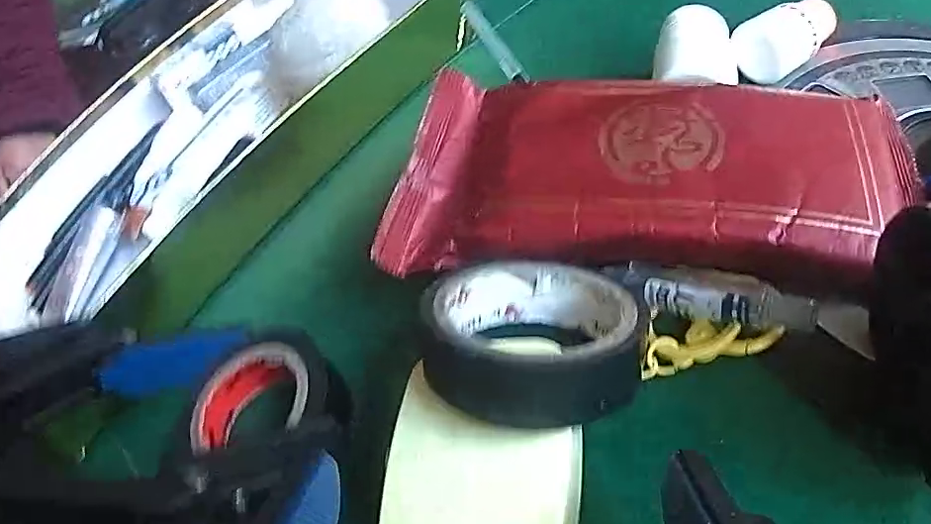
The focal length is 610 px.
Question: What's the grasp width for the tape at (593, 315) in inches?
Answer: 2.1 inches.

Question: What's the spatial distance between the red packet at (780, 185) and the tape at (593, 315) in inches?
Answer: 2.6 inches.

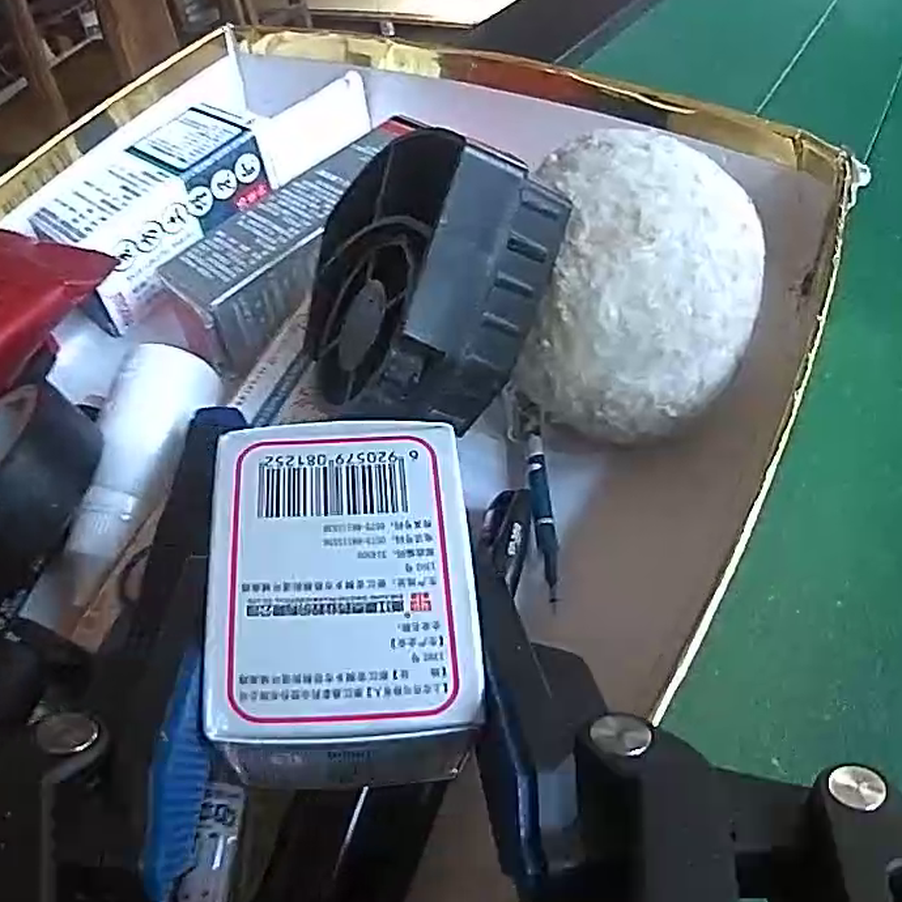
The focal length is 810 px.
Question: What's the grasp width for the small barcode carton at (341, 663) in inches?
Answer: 1.3 inches.

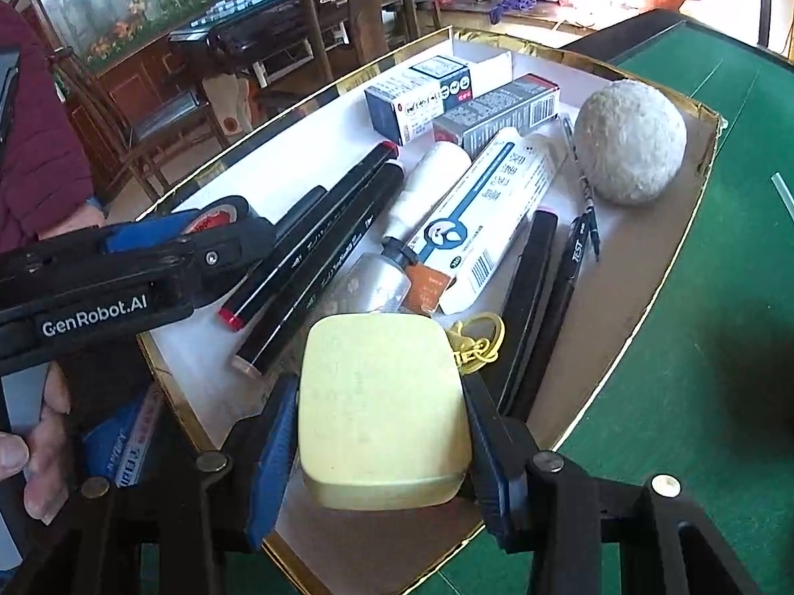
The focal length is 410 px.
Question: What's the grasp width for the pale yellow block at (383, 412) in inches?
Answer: 1.7 inches.

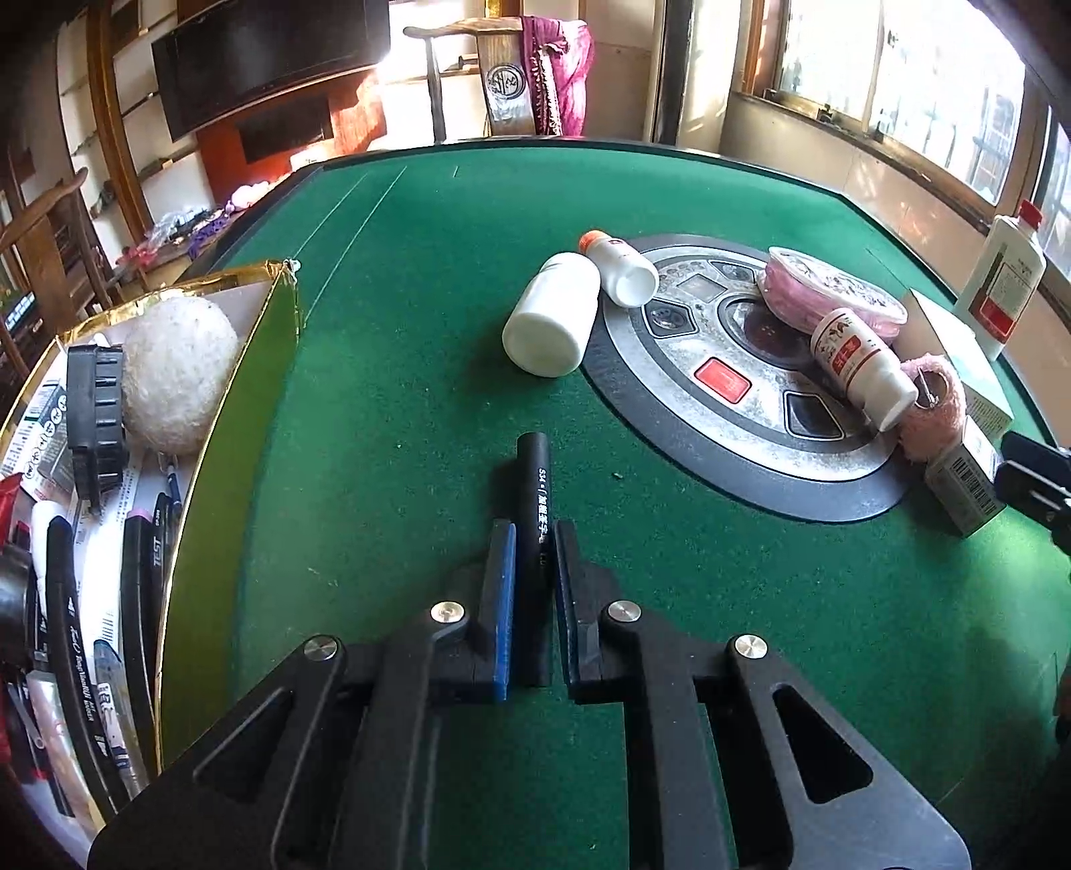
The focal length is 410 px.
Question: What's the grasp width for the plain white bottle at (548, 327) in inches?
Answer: 1.2 inches.

